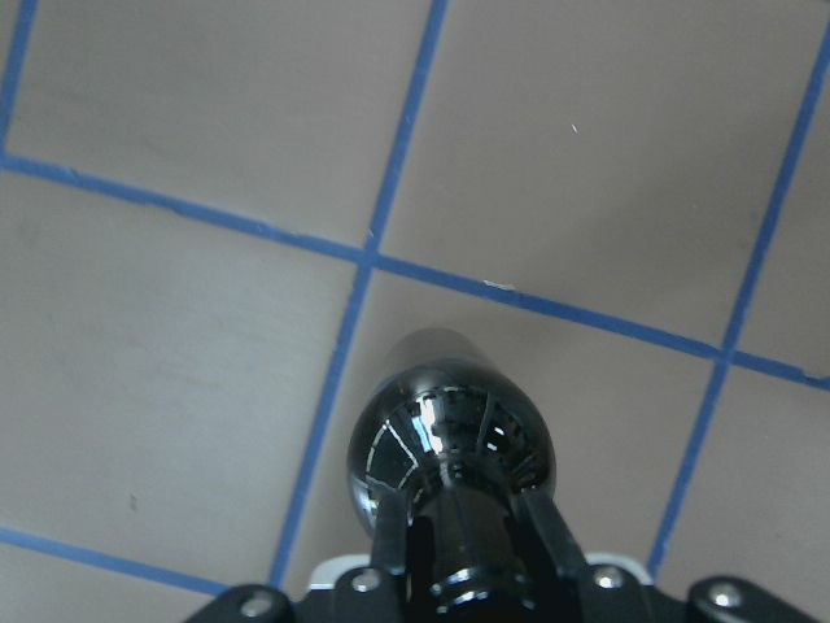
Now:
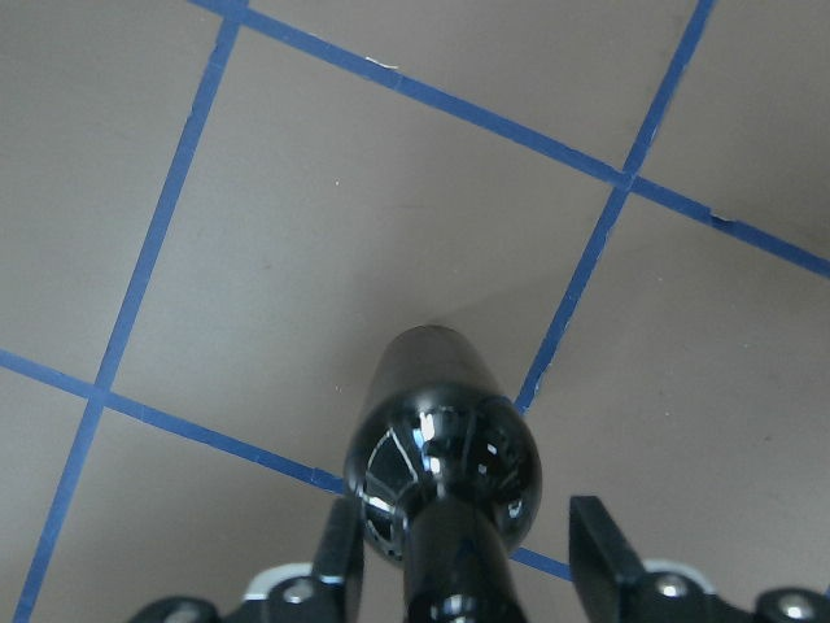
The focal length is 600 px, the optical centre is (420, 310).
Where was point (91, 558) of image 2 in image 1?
out of view
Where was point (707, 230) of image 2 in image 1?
[803, 389]
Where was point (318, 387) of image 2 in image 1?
hidden
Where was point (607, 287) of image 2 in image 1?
[720, 450]
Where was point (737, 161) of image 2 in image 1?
[821, 327]
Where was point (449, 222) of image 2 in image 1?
[572, 411]
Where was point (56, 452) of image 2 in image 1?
out of view
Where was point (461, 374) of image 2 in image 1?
hidden
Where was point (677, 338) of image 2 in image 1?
[789, 486]
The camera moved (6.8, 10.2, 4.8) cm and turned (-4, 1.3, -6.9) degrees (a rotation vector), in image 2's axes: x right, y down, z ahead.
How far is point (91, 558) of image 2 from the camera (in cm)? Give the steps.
Same point in image 1: out of view, so can't triangulate
Depth ≈ 38.4 cm
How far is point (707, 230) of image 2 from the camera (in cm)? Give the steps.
Same point in image 1: (803, 389)
Lens distortion: small
Corrected for the turn = (803, 389) rotated by (4, -1.3, 6.9) degrees = (771, 389)
Shift in y = 389 - 230 = 159 px
Pixels from centre = 389 - 310 = 79 px
Depth = (focal length * move down - pixels from centre * move ahead) / shift = (600 * 10.2 - 79 * 4.8) / 159 = (6120 - 379.2) / 159 = 5740.8 / 159 = 36.1 cm
